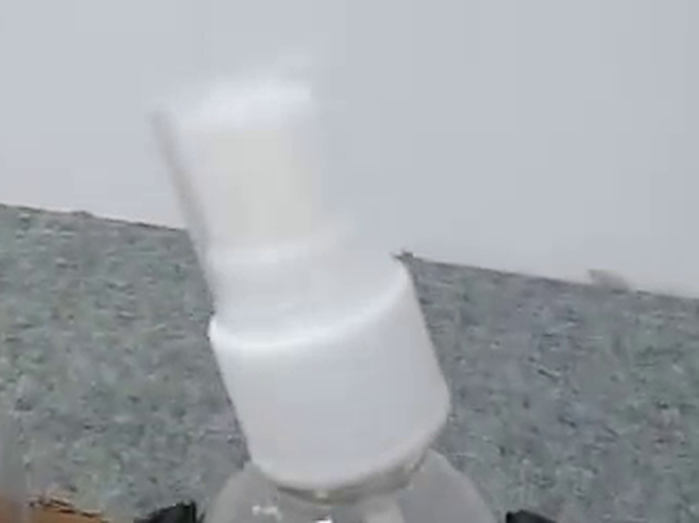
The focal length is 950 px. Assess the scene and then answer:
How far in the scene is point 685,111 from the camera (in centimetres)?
30.1

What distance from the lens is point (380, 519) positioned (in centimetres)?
10.3

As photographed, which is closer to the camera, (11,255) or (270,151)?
(270,151)

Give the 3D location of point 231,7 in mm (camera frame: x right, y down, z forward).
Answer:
(-38, -82, 318)

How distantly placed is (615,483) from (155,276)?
0.563ft

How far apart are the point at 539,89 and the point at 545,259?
62 millimetres

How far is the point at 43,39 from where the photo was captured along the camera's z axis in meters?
0.340

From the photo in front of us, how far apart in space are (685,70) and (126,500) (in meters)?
0.206

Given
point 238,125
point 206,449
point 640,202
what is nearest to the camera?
point 238,125

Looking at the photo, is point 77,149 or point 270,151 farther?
point 77,149

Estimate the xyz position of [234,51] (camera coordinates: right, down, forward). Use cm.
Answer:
(-3.8, -6.9, 32.6)

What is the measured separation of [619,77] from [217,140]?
0.781ft

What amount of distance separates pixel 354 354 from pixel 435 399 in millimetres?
15

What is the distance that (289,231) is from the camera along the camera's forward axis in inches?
3.57

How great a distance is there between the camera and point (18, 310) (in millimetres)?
319

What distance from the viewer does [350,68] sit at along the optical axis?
319mm

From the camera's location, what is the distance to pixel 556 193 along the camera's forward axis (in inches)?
12.76

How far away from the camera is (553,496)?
0.816ft

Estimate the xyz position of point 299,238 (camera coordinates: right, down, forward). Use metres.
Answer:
(-0.005, -0.002, 0.091)

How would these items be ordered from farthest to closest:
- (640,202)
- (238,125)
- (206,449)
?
1. (640,202)
2. (206,449)
3. (238,125)

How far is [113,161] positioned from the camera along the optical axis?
0.359 meters
